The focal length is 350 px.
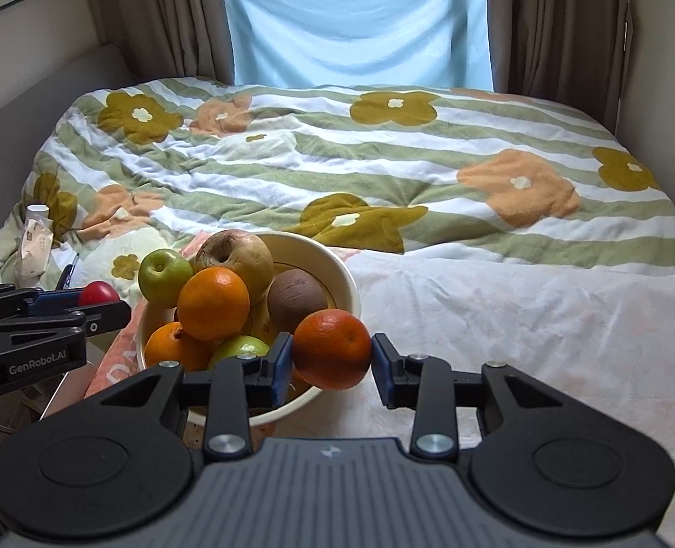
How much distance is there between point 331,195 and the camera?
75.2 cm

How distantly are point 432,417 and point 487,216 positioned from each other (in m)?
0.644

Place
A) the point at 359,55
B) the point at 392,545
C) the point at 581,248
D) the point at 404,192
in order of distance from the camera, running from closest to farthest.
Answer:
the point at 392,545 → the point at 581,248 → the point at 404,192 → the point at 359,55

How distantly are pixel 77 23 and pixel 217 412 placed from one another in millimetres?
1809

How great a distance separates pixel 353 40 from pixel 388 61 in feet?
0.567

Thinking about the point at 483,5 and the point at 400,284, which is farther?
the point at 483,5

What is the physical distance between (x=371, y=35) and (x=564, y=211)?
107.5 cm

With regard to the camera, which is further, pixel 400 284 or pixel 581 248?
pixel 581 248

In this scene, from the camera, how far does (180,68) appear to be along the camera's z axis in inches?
49.66

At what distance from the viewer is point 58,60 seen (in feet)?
3.011

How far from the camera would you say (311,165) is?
2.769 ft

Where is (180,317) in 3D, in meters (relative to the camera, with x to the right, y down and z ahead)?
(-0.116, 0.033, 0.245)

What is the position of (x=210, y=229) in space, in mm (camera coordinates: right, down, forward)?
(-278, -96, 736)

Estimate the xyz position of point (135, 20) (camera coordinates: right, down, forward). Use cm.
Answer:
(-88.2, -109.8, 105.7)

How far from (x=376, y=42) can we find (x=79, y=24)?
1350mm

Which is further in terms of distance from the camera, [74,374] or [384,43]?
[384,43]

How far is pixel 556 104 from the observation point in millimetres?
1012

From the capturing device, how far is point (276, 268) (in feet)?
1.138

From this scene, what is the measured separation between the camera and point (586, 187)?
67.9 centimetres

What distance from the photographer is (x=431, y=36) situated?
1.171m

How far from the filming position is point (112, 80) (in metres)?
1.153

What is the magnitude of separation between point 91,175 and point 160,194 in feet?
0.863

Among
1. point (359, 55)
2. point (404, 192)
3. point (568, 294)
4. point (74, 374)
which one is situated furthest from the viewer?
point (359, 55)
